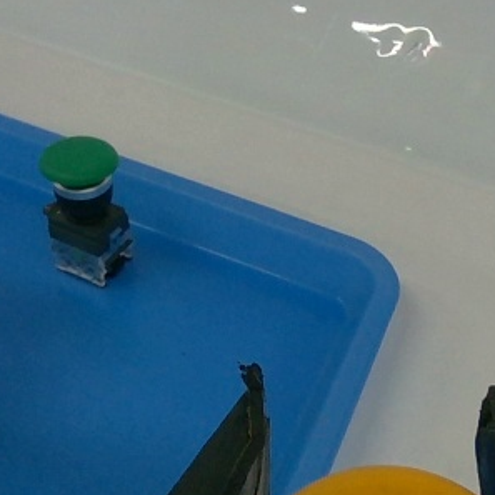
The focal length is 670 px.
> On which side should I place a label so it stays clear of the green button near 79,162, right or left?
Right.
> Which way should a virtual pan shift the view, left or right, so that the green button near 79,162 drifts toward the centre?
Left.
